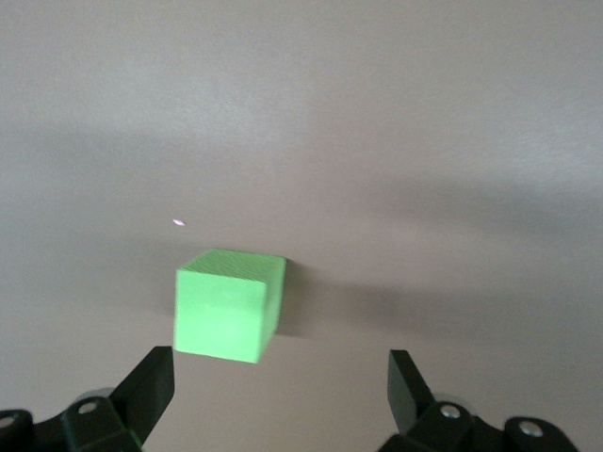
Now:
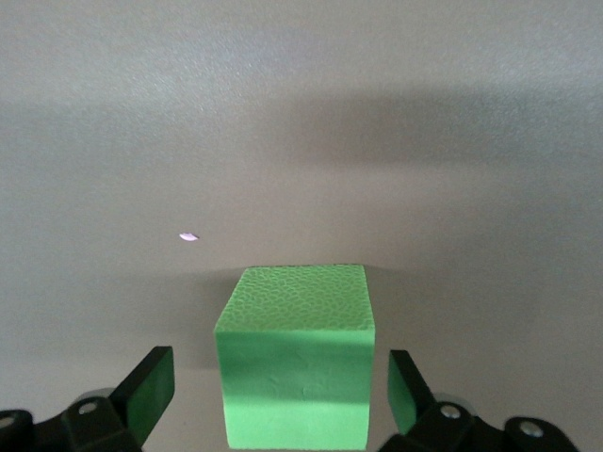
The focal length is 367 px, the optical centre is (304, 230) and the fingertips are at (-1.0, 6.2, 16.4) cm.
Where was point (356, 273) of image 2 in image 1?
[278, 260]
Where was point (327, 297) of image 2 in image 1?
[251, 267]
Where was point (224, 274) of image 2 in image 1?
[197, 250]
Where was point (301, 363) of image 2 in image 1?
[224, 298]
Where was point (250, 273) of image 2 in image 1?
[212, 250]
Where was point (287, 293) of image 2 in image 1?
[229, 262]
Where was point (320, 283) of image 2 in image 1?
[252, 262]
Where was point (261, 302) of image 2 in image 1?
[211, 263]
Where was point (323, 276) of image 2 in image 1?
[256, 259]
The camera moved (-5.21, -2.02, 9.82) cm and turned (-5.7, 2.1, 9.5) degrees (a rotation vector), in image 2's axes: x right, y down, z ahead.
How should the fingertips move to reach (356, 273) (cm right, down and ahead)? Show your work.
In image 1: (278, 260)
Lens distortion: small
With the camera's turn undone = (278, 260) rotated by (5.7, -2.1, -9.5) degrees = (267, 229)
Disparity in x = 267 - 356 = -89 px
Pixels from centre = 267 - 304 = -37 px
Depth = (focal length · move right - pixels from centre · move ahead) / disparity = (367 · (-5.21) - (-37) · 9.82) / (-89) = (-1912.07 - (-363.34)) / (-89) = -1548.73 / (-89) = 17.4 cm
Right of the camera = (x - centre x) · depth / focal length = (356 - 304) · 17.4 / 367 = 2.5 cm
Down from the camera = (y - centre y) · depth / focal length = (273 - 230) · 17.4 / 367 = 2.0 cm
Offset = (right, down, depth) - fingertips = (2.5, 2.0, 17.4) - (-1.0, 6.2, 16.4) = (3.5, -4.2, 1.0) cm
Between the fingers? no
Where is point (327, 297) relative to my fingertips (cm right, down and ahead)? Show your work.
In image 1: (251, 267)
Lens distortion: small
With the camera's turn undone = (251, 267) rotated by (5.7, -2.1, -9.5) degrees = (241, 240)
Disparity in x = 241 - 327 = -86 px
Pixels from centre = 241 - 304 = -63 px
Depth = (focal length · move right - pixels from centre · move ahead) / disparity = (367 · (-5.21) - (-63) · 9.82) / (-86) = (-1912.07 - (-618.66)) / (-86) = -1293.41 / (-86) = 15.0 cm
Right of the camera = (x - centre x) · depth / focal length = (327 - 304) · 15.0 / 367 = 0.9 cm
Down from the camera = (y - centre y) · depth / focal length = (297 - 230) · 15.0 / 367 = 2.7 cm
Offset = (right, down, depth) - fingertips = (0.9, 2.7, 15.0) - (-1.0, 6.2, 16.4) = (1.9, -3.5, -1.4) cm
Between the fingers? no
